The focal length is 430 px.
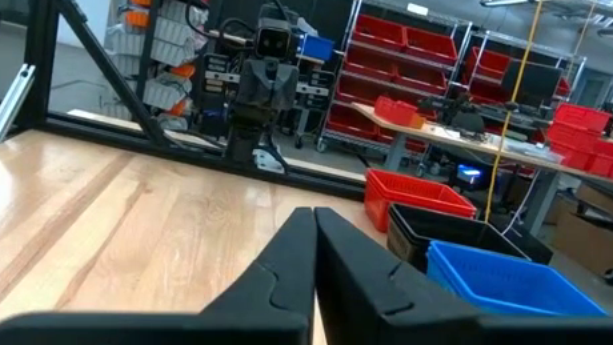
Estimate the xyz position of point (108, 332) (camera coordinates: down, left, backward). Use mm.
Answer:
(13, 16, -34)

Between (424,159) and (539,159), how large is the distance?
5.821ft

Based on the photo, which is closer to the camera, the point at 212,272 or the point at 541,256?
the point at 212,272

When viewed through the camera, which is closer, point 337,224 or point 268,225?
point 337,224

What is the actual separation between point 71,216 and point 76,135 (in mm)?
285

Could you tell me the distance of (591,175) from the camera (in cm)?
271.6

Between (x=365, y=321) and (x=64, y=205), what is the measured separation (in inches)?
20.16

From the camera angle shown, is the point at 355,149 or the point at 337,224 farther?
the point at 355,149

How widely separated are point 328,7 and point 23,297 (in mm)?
4282

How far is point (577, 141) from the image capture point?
2667 mm

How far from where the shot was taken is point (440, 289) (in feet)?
0.222

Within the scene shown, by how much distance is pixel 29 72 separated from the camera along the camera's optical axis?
0.638 m

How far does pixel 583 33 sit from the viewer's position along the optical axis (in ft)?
16.376

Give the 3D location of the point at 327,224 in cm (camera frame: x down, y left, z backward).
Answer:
(1.1, -0.4, -9.4)

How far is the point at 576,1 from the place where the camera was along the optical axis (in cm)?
503.0

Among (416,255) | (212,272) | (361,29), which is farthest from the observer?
(361,29)

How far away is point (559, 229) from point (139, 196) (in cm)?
377.2

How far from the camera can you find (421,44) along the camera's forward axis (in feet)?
14.146

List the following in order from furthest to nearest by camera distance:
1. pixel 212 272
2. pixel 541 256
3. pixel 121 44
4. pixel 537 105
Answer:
pixel 537 105 > pixel 541 256 > pixel 121 44 > pixel 212 272

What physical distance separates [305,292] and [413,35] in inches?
180.08

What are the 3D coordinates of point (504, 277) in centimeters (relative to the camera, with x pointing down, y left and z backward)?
(12.0, -22.6, -52.1)

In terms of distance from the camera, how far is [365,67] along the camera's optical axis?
4.238 m

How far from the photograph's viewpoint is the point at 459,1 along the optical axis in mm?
5039
